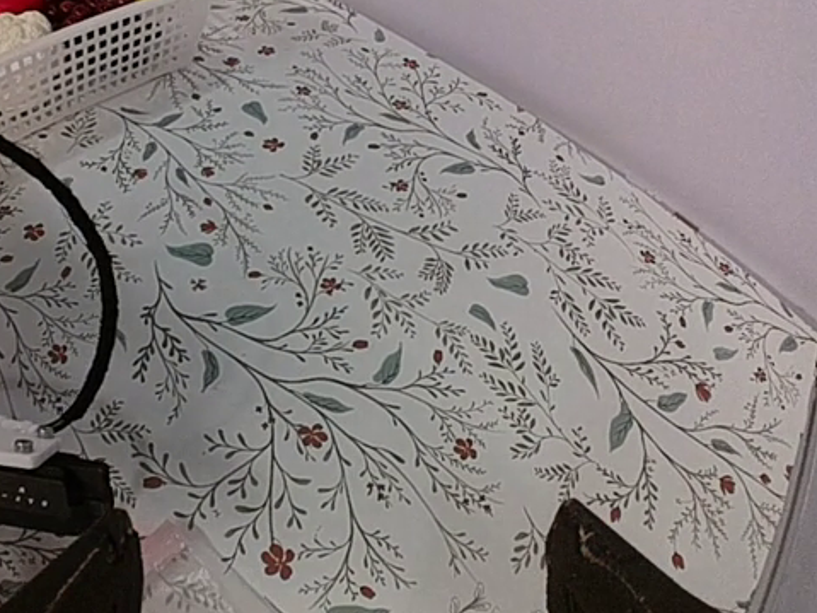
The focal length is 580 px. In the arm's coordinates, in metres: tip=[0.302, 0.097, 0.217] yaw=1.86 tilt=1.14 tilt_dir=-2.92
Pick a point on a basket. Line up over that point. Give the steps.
Basket: pixel (91, 60)
Where the gripper would land: (284, 609)
Offset right in the image ≈ -0.173 m
Offset up in the image ≈ 0.361 m
Image right, in the arm's axes = (cos(yaw), sin(yaw)) = (cos(1.86), sin(1.86)) = (-0.285, 0.958)
Image up, in the arm's axes = (-sin(yaw), cos(yaw)) = (-0.958, -0.285)
Move = offset right × image right + offset up × image up = -0.173 × (-0.285, 0.958) + 0.361 × (-0.958, -0.285) = (-0.297, -0.269) m
Goal = tip + move = (0.302, 0.097) + (-0.297, -0.269) = (0.005, -0.172) m
Length of the move = √((-0.297)² + (-0.269)²) = 0.401 m
Lined up before the move (within 0.02 m)? 0.401 ≥ 0.02, so no
